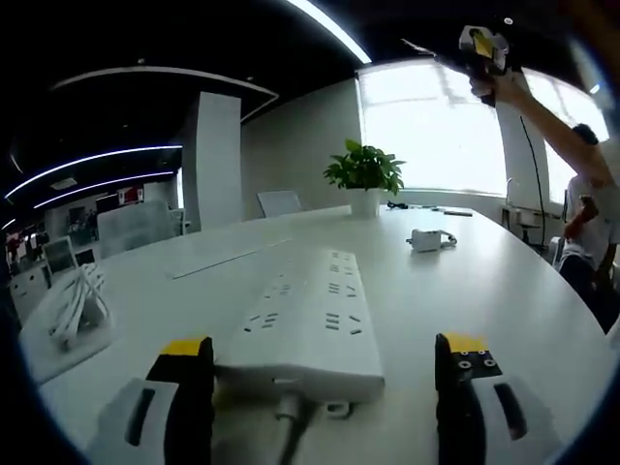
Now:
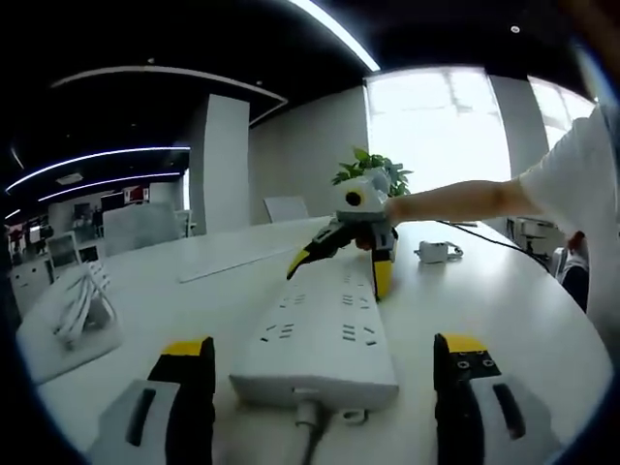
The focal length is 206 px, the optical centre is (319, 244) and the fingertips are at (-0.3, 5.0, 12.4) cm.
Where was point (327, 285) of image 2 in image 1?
[313, 274]
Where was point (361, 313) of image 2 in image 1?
[347, 301]
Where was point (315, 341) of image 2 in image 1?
[298, 329]
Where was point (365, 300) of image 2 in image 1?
[352, 288]
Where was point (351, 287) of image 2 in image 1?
[338, 275]
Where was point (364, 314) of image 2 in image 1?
[350, 302]
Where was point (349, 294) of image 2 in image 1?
[335, 282]
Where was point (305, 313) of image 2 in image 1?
[289, 302]
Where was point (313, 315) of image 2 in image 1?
[298, 303]
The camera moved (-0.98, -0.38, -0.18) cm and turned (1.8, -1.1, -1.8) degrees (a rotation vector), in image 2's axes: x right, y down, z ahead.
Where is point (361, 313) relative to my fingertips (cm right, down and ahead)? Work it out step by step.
Match in image 1: (347, 301)
Lens distortion: too large to triangulate
Depth by eye ≈ 14.4 cm
Right of the camera ≈ 3.2 cm
Down from the camera ≈ 5.1 cm
Offset = (right, down, depth) - fingertips = (3.2, 5.1, 14.4) - (-0.3, 5.0, 12.4) = (3.5, 0.1, 2.0) cm
Would closing now pinch that exact spot? no
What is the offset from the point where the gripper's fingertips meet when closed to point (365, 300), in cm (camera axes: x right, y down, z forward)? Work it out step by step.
Match in image 1: (352, 288)
Lens distortion: too large to triangulate
Depth by eye ≈ 16.7 cm
Right of the camera ≈ 4.0 cm
Down from the camera ≈ 4.8 cm
Offset = (right, down, depth) - fingertips = (4.0, 4.8, 16.7) - (-0.3, 5.0, 12.4) = (4.3, -0.2, 4.3) cm
Would closing now pinch that exact spot? no
